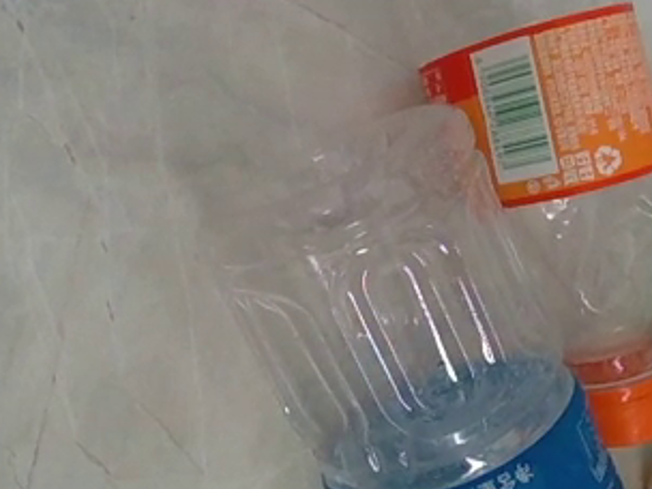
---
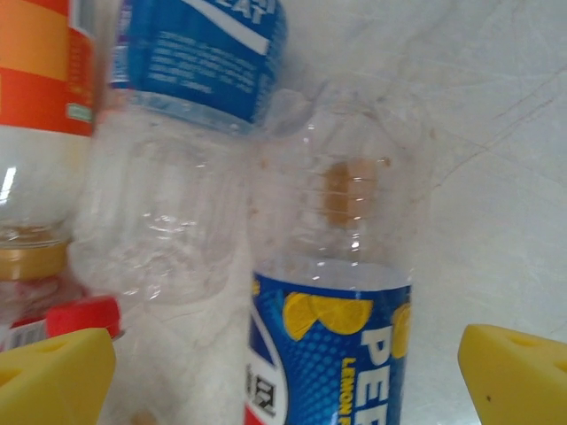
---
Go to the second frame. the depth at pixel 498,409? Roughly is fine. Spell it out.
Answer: eight centimetres
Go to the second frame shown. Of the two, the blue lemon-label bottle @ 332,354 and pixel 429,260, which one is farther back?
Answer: pixel 429,260
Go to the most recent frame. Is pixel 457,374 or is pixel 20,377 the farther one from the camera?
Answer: pixel 457,374
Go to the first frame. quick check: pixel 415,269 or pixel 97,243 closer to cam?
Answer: pixel 415,269
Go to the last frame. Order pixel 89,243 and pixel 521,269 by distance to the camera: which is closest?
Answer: pixel 521,269
